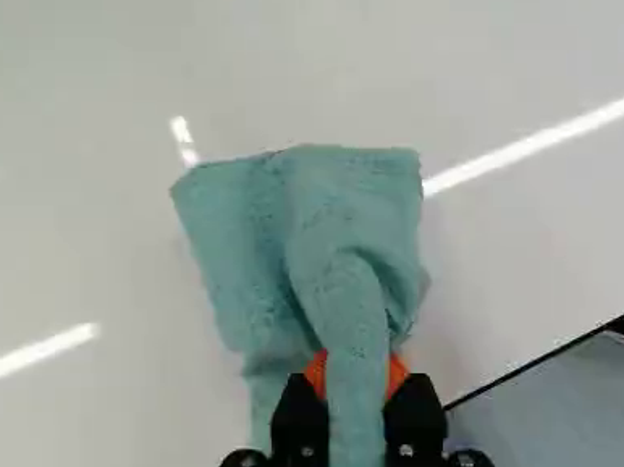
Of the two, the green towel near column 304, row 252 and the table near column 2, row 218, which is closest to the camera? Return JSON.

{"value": "green towel"}

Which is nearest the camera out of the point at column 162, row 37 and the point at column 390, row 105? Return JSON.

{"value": "point at column 390, row 105"}

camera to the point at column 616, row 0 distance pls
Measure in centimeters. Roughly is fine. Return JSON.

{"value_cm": 29}

